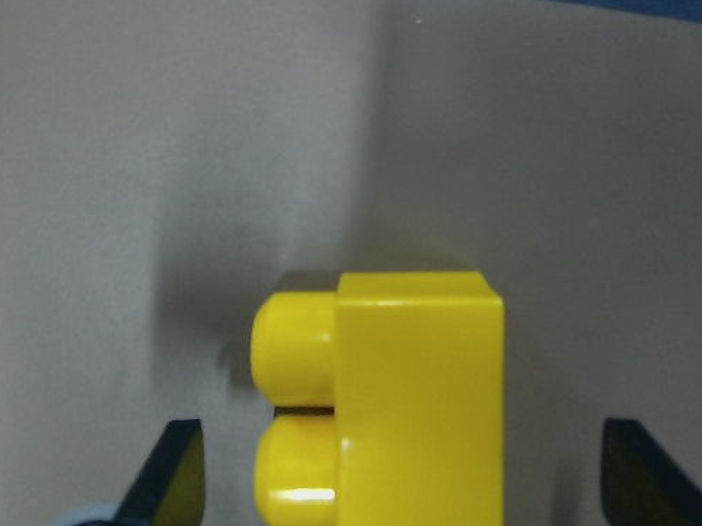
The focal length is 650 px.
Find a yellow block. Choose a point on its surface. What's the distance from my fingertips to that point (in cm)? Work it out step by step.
Where the fingertips would meet: pixel (407, 429), depth ≈ 16.0 cm
Yellow block: pixel (398, 350), depth ≈ 14.6 cm
Forward = object depth − fingertip depth = 14.6 − 16.0 = -1.4 cm
Right of the fingertips ≈ -0.3 cm
Down from the fingertips ≈ -2.3 cm
Distance = √(forward² + right² + down²) = √((-1.4)² + (-0.3)² + (-2.3)²) = 2.7 cm
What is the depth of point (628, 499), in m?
0.131
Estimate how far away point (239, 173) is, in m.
0.173
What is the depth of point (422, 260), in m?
0.175
